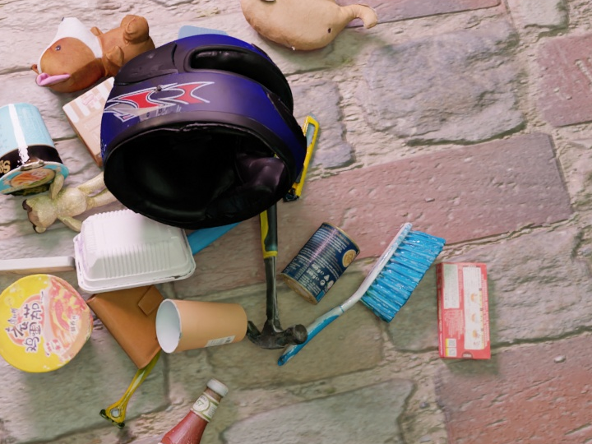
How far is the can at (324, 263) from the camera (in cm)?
117.6
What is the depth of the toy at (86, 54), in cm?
119.5
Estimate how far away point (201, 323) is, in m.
1.090
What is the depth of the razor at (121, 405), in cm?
114.6
